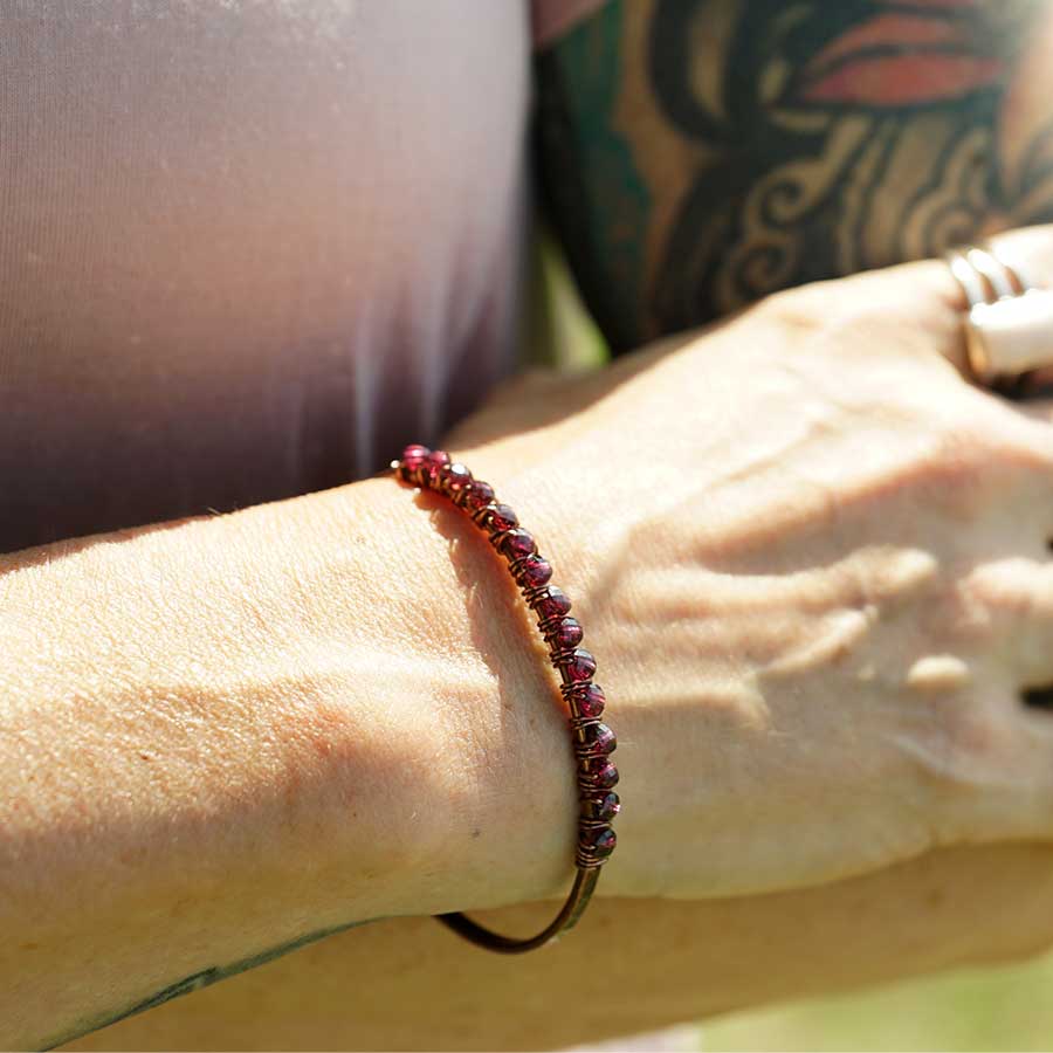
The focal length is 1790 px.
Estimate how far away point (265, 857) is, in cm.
19.2
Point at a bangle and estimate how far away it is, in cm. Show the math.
Pixel: (570, 687)
Edge pixels: (444, 452), (580, 915)
Apparent size = √((580 - 444)² + (915 - 452)²) = 483 px
Actual size ≈ 5.7 cm
Distance = focal length · actual size / apparent size = 1790 · 5.7 / 483 = 21.1 cm
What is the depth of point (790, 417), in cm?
24.4
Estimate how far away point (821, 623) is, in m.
0.230
